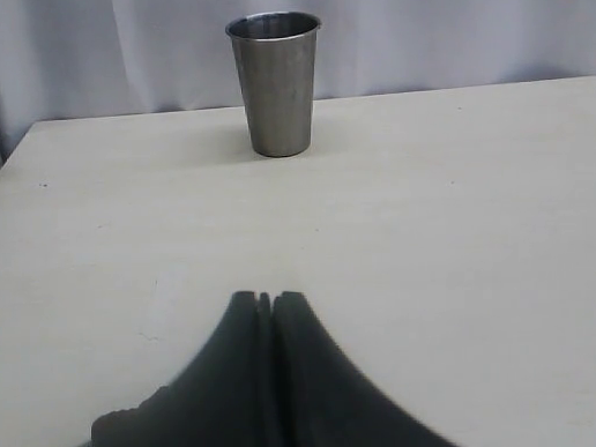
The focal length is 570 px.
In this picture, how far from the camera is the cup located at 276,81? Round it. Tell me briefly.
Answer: Around 0.52 m.
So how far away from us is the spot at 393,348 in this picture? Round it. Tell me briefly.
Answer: 0.35 m or so.
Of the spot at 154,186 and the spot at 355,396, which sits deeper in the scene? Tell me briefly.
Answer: My answer is the spot at 154,186.
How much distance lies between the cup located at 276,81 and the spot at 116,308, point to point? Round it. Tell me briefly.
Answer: They're about 0.25 m apart.
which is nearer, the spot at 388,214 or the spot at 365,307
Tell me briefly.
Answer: the spot at 365,307
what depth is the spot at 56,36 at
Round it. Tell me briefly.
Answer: Approximately 0.63 m.
